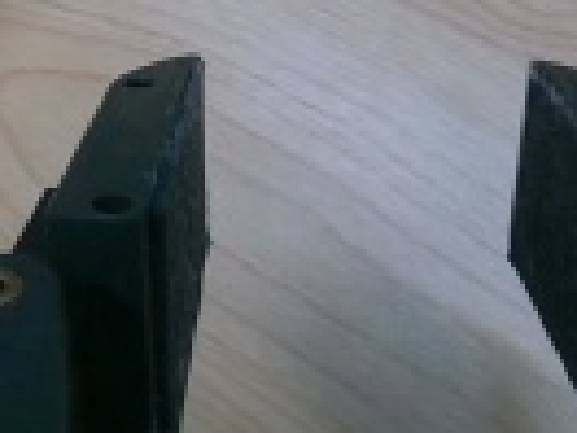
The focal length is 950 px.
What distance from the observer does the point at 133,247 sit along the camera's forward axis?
7.3cm

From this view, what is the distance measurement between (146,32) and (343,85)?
35mm

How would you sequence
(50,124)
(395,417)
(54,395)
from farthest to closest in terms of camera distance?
(50,124)
(395,417)
(54,395)

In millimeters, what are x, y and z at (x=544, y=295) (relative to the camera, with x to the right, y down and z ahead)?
(26, 8, 97)

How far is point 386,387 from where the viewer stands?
12.3 centimetres

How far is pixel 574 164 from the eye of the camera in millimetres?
86

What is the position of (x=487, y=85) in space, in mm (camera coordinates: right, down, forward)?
(30, -20, 141)

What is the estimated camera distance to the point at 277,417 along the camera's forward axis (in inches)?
4.84

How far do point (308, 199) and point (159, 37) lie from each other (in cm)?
4.0

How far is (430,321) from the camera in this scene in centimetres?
12.6

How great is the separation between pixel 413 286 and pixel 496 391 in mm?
17

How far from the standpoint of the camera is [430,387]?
12.2cm

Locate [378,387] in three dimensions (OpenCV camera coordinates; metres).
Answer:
(0.011, 0.021, 0.123)

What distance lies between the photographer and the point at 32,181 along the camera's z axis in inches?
5.64

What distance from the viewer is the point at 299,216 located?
0.135 metres

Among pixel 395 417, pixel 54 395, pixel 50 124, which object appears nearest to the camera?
pixel 54 395

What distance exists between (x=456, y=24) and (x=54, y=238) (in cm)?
9.1

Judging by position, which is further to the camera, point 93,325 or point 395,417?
point 395,417

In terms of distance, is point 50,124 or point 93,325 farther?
point 50,124

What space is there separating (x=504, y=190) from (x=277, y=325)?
0.037 meters

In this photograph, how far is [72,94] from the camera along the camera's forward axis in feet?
0.491

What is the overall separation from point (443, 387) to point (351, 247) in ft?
0.074
